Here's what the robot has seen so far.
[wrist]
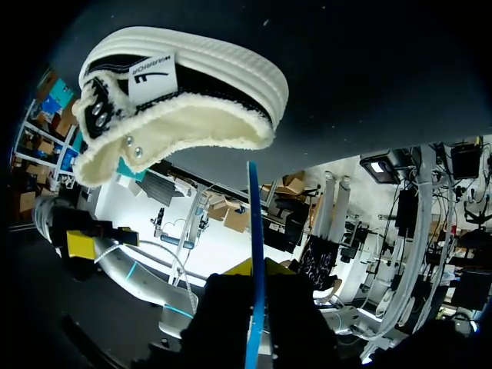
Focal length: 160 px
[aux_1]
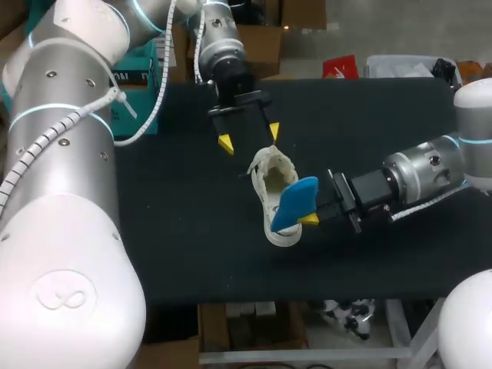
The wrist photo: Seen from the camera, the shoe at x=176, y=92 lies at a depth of 7cm.
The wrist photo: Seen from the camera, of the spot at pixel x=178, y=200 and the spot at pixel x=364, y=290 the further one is the spot at pixel x=364, y=290.
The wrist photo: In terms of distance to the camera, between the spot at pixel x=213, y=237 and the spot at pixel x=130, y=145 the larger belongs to the spot at pixel x=213, y=237.
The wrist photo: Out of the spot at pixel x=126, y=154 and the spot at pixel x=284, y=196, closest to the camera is the spot at pixel x=126, y=154.
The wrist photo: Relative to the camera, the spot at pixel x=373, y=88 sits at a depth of 7cm.
